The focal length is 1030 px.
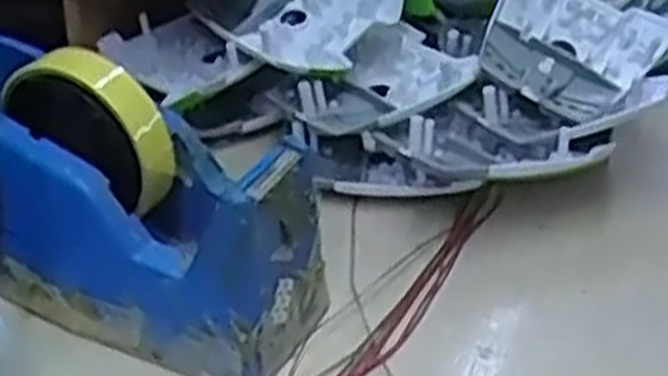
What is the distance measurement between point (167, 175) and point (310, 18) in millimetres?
184

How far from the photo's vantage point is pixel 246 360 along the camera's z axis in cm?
43.0

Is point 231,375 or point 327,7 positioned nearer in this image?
point 231,375

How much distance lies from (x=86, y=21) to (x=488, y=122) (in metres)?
0.236

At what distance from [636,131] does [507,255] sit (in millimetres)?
119

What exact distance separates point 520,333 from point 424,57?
0.617 ft

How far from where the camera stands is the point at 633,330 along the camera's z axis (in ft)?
1.629

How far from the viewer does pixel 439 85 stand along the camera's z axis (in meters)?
0.550

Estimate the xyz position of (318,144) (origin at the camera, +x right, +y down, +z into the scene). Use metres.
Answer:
(-0.008, -0.023, 0.559)

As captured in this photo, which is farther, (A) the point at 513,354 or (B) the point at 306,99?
(B) the point at 306,99

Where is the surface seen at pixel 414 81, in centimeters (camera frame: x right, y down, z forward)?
(4.5, -5.9, 57.2)

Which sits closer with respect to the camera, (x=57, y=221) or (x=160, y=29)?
(x=57, y=221)

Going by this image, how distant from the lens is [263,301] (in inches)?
16.86

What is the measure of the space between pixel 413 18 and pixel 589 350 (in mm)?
238

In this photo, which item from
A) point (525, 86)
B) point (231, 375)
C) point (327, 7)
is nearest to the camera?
point (231, 375)

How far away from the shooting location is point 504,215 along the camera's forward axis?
54.4 centimetres

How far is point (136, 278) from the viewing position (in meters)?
0.434

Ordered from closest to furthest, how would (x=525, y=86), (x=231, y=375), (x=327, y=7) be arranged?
1. (x=231, y=375)
2. (x=525, y=86)
3. (x=327, y=7)

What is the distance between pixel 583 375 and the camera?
45.7cm

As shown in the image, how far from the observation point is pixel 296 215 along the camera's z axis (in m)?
0.434

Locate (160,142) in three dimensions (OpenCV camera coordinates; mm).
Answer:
(-74, -20, 440)

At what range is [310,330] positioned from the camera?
0.469 metres

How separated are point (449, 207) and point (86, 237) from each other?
193mm
